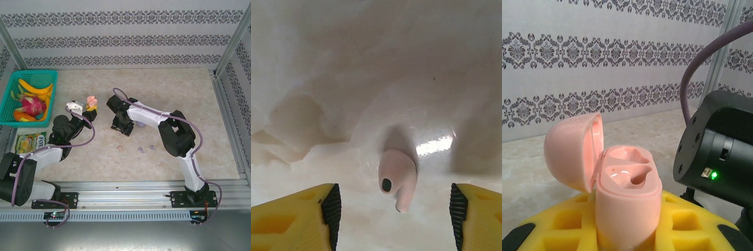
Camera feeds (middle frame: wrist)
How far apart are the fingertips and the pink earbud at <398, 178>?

0.3 in.

